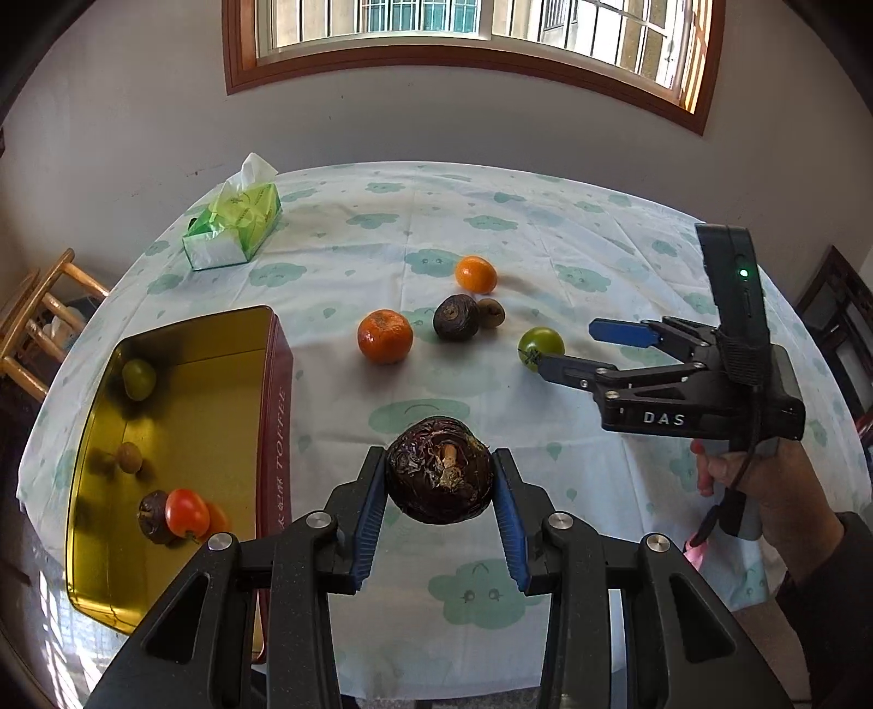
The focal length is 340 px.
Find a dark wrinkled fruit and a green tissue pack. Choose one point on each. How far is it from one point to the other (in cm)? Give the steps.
Dark wrinkled fruit: pixel (440, 469), depth ≈ 10.1 cm
Green tissue pack: pixel (235, 229), depth ≈ 31.4 cm
Difference in the image plane ≈ 30.5 cm
Depth difference = 31.4 - 10.1 = 21.3 cm
Straight-line distance = sqrt(difference in the image plane^2 + depth difference^2) = sqrt(30.5^2 + 21.3^2) = 37.2 cm
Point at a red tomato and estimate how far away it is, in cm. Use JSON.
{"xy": [187, 513], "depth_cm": 15.0}
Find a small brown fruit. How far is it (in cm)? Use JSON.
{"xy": [491, 312], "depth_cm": 27.5}
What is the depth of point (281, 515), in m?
0.16
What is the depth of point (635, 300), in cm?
32.5
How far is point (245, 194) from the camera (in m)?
0.34
